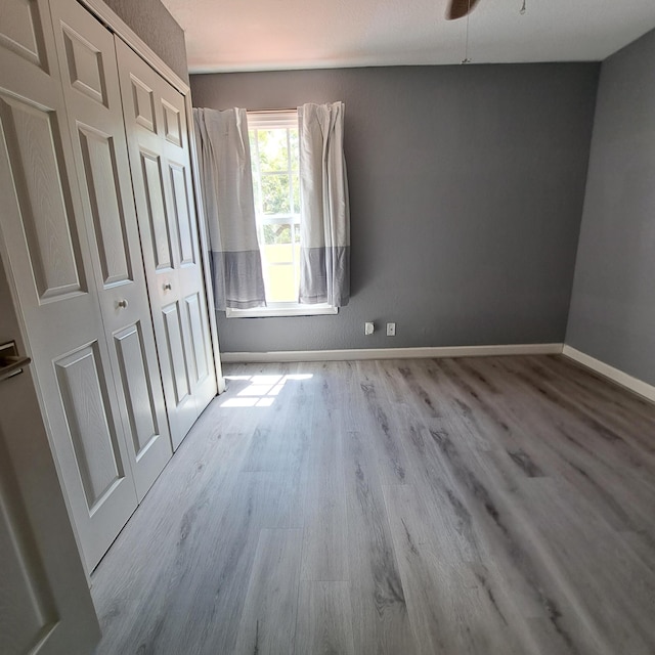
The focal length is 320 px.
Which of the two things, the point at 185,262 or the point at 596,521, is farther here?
the point at 185,262

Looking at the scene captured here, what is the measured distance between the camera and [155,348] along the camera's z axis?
1.69 m

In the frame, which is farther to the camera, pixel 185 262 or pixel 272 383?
pixel 272 383

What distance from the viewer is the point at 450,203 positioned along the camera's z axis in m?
2.85

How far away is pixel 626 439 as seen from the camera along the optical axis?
1907 millimetres

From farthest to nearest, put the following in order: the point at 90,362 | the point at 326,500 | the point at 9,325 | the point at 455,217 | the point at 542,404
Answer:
the point at 455,217
the point at 542,404
the point at 326,500
the point at 90,362
the point at 9,325

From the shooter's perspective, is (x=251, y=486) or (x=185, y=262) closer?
(x=251, y=486)

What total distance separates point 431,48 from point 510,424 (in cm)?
270

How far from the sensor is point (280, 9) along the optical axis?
74.9 inches

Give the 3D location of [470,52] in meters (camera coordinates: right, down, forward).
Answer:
(1.07, -2.06, 2.43)

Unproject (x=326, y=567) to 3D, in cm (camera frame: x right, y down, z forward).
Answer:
(0, 91, 123)

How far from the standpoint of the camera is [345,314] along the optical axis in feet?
10.1

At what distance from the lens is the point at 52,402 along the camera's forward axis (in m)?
1.06

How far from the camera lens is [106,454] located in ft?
4.33

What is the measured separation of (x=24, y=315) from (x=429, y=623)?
5.17 feet

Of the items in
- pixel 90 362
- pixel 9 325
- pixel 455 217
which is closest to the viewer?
pixel 9 325

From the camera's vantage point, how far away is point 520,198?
2840 millimetres

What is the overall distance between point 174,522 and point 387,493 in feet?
3.22

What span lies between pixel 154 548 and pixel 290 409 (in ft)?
3.73

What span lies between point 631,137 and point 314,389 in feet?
9.93

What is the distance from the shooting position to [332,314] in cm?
308

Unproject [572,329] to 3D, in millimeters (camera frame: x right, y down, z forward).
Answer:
(2299, 14, 3043)

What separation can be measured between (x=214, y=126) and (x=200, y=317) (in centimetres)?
155
